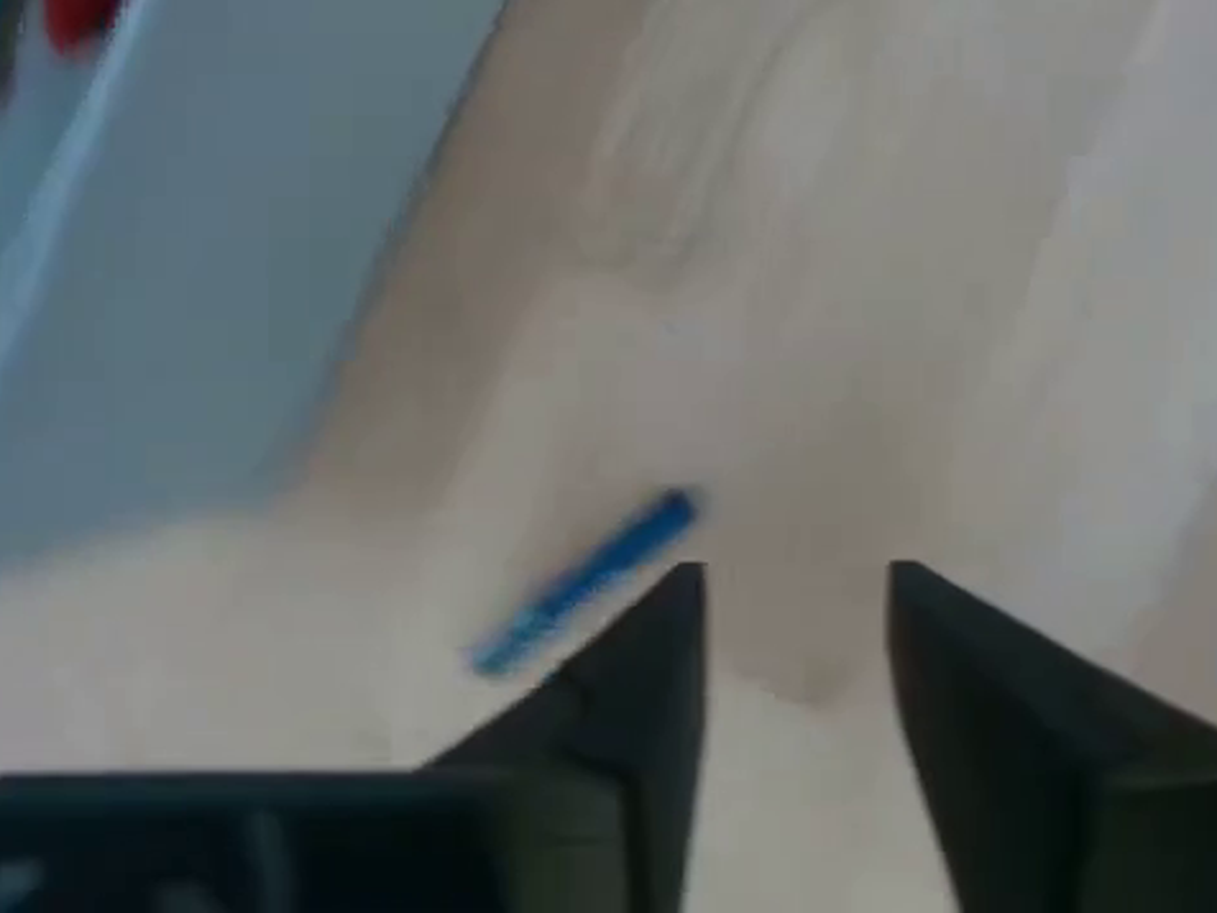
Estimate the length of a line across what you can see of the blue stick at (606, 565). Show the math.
Real size ≈ 5.8 cm
Opposite edges: (474, 671), (696, 494)
Size in the image = √((696 - 474)² + (671 - 494)²) = 284 px
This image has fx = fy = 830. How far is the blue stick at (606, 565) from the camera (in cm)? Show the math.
Distance = focal length × real size / size in the image = 830 × 5.8 / 284 = 17.0 cm
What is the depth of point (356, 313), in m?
0.169
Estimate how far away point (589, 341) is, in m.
0.166
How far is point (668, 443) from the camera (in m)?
0.165
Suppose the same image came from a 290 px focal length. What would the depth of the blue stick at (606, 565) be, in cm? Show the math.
Distance = focal length × real size / size in the image = 290 × 5.8 / 284 = 5.9 cm
